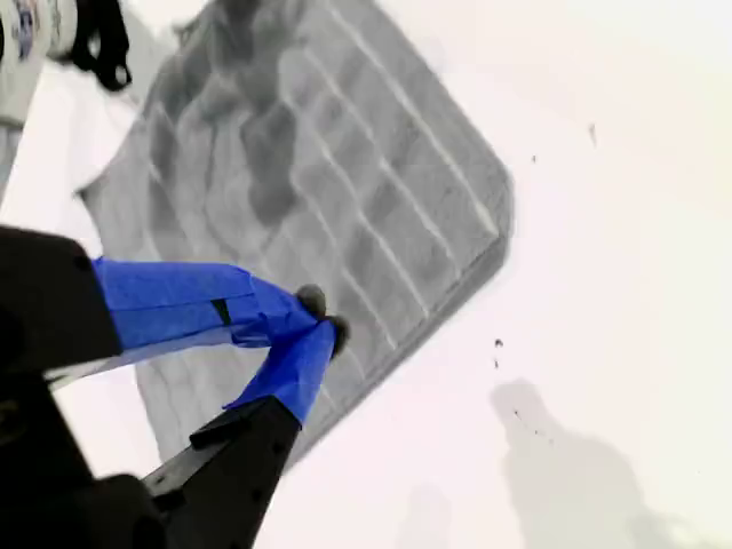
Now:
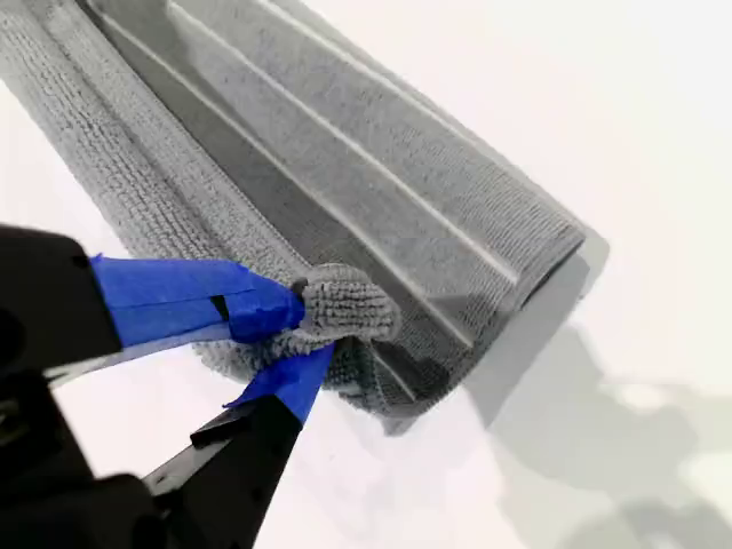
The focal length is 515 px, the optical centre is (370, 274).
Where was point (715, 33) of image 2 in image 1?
[499, 296]
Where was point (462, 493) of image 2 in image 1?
out of view
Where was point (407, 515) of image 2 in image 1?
out of view
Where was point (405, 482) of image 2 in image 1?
out of view
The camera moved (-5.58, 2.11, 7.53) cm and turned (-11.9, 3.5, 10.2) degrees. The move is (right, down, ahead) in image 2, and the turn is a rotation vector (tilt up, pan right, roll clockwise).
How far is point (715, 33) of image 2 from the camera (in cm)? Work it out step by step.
In image 1: (499, 296)
Lens distortion: small
Corrected for the turn = (499, 296) rotated by (11.9, -3.5, -10.2) degrees = (460, 169)
Parallax in x = 460 − 715 = -255 px
Pixels from centre = 460 − 370 = 90 px
Depth = (focal length × move right − pixels from centre × move ahead) / parallax = (515 × (-5.58) − 90 × 7.53) / (-255) = (-2873.7 − 677.7) / (-255) = -3551.4 / (-255) = 13.9 cm
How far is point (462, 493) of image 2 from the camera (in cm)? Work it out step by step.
In image 1: out of view, so can't triangulate
Depth ≈ 18.2 cm
